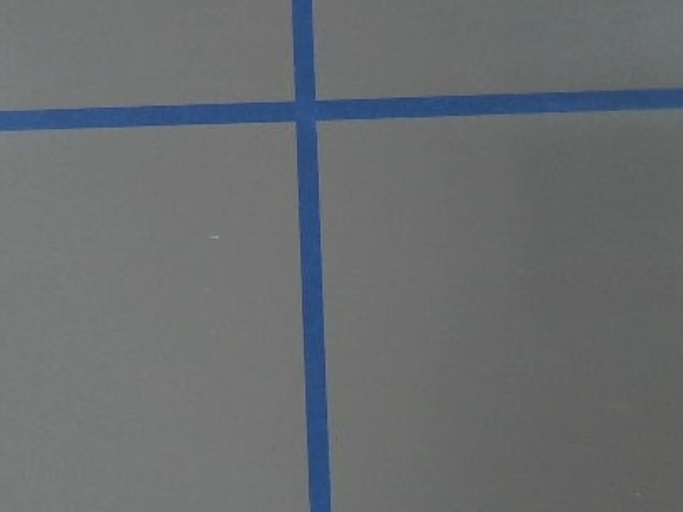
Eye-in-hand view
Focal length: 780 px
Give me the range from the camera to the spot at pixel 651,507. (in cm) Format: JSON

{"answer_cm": 37.3}

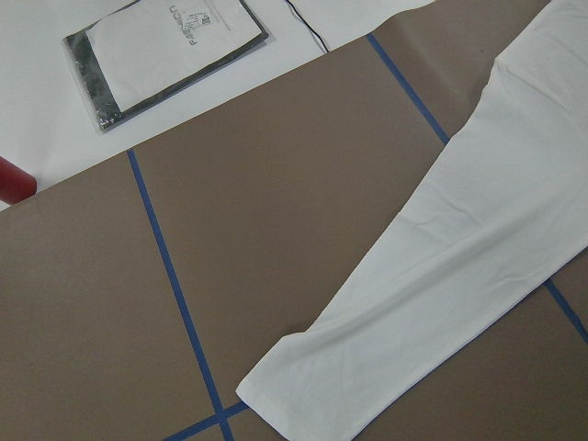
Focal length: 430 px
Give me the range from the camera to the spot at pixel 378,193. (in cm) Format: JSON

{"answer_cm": 55.5}

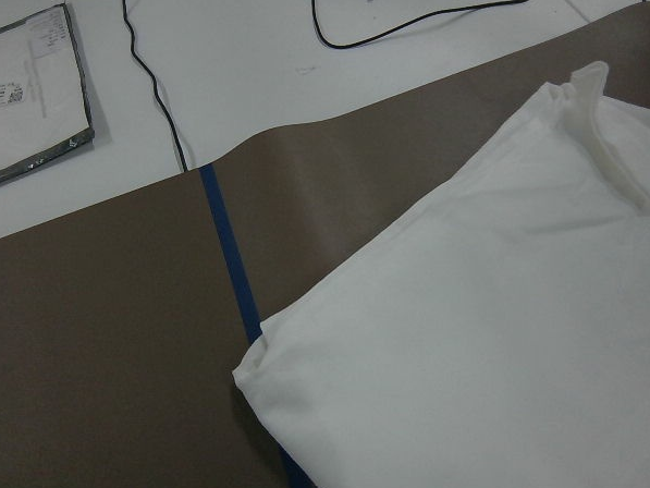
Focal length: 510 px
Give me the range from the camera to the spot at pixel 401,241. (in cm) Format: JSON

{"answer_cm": 30.8}

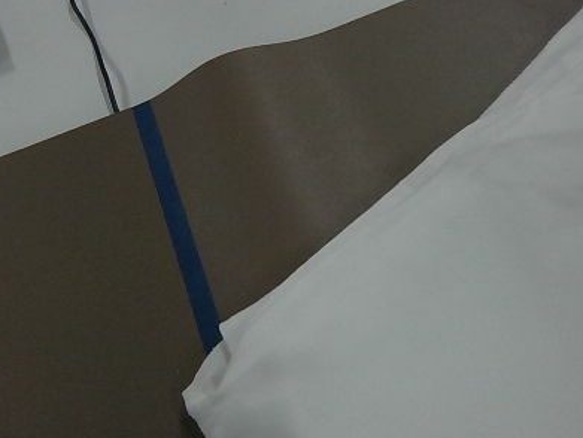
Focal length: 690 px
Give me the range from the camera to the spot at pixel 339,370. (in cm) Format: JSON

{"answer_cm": 27.8}

